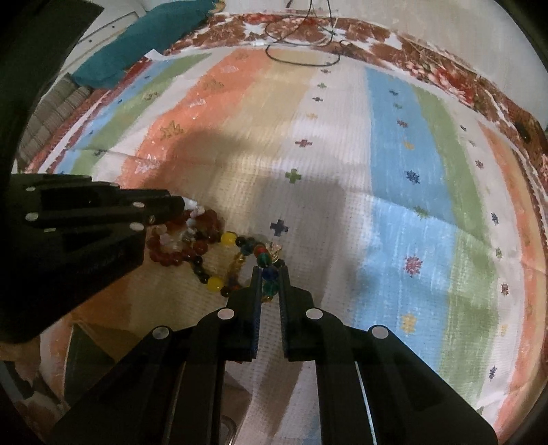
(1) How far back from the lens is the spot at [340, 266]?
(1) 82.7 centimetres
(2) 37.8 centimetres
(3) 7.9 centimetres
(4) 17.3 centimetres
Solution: (4) 17.3 centimetres
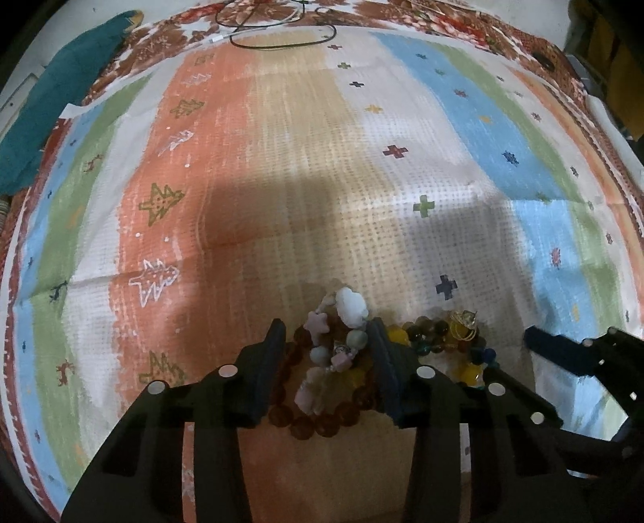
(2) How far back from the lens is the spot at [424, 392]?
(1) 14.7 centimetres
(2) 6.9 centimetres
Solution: (2) 6.9 centimetres
